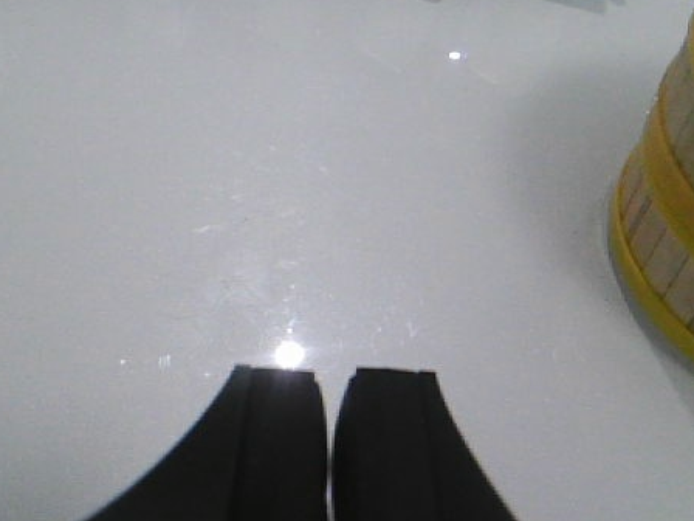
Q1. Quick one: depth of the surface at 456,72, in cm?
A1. The camera is 50.8 cm from the surface at 456,72.

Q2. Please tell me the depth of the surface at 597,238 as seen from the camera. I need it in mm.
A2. Estimated at 422 mm.

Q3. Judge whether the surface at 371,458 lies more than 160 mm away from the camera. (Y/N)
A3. N

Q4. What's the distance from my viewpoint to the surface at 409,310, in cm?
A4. About 38.6 cm.

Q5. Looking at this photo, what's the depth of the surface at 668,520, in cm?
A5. Estimated at 32.6 cm.

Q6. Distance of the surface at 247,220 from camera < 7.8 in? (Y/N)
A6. N

